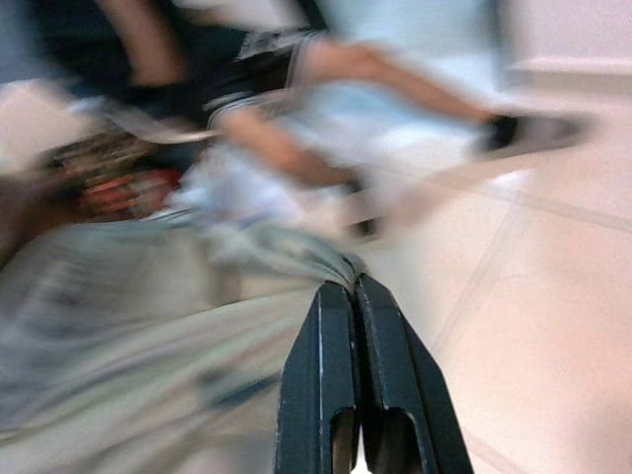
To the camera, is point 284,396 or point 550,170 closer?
point 284,396

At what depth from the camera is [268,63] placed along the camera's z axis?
0.949 m

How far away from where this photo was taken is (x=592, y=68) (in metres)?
0.882

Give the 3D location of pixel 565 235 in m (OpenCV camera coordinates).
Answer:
(0.531, 0.011, 0.838)

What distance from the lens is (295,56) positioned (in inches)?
37.13

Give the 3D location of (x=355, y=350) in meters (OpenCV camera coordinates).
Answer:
(0.008, 0.024, 0.080)

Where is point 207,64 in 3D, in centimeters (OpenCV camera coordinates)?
(-25.4, -39.1, 93.3)

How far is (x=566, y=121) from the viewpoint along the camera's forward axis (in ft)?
2.933

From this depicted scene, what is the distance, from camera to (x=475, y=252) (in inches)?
35.92

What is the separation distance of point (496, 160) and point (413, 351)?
3.359 feet

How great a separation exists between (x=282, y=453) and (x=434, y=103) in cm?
98.6

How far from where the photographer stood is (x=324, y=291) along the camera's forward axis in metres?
0.096

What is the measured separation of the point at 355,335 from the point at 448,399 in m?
0.022

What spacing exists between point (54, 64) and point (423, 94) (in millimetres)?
839

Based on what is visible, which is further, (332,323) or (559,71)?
(559,71)

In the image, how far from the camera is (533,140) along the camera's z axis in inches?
35.47

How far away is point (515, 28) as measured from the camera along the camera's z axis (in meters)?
0.922

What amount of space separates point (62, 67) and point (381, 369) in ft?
3.525

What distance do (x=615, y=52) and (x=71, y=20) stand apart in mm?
1153

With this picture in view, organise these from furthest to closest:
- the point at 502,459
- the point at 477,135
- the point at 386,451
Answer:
the point at 477,135, the point at 502,459, the point at 386,451

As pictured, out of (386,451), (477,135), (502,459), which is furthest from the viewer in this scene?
(477,135)

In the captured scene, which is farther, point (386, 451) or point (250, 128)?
point (250, 128)

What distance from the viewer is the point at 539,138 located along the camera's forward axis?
0.894 metres
